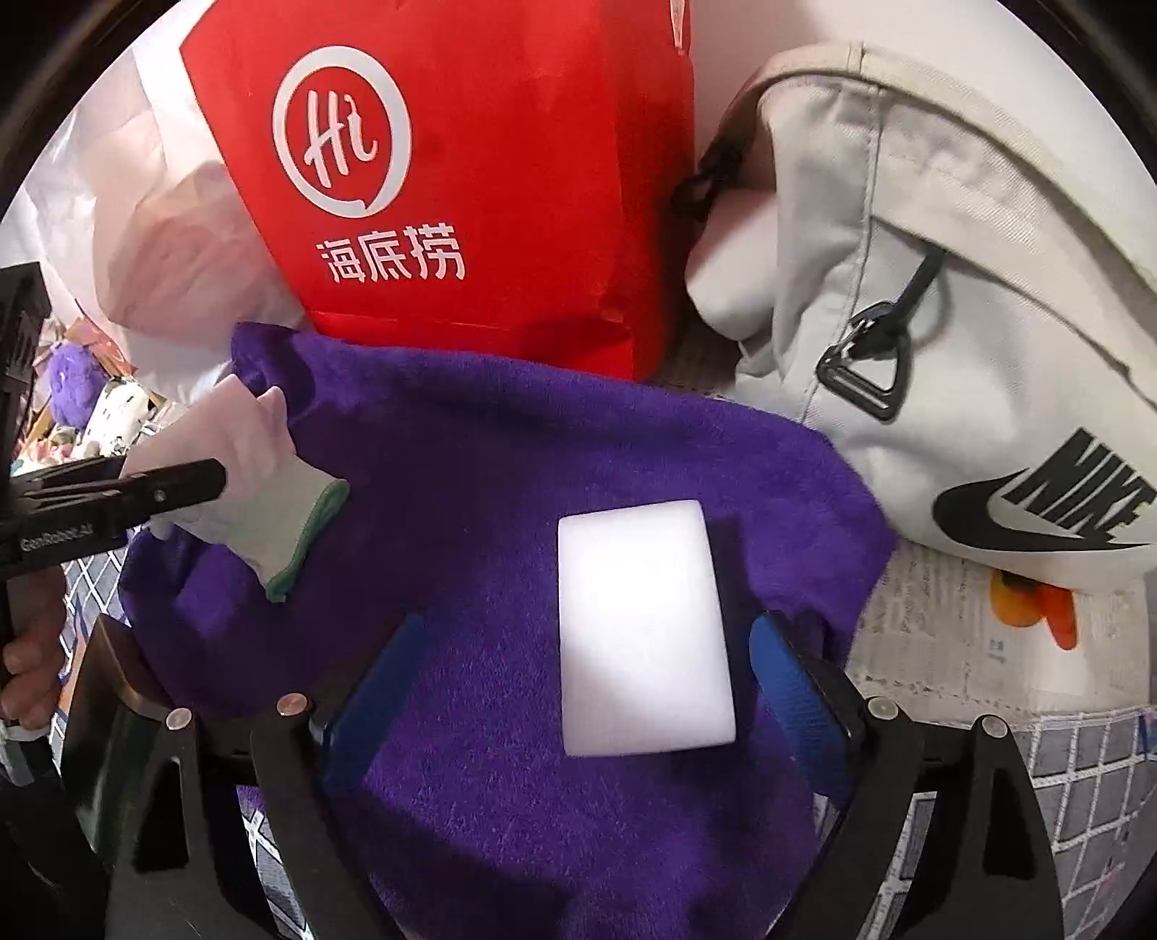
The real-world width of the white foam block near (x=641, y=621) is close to 49 mm.
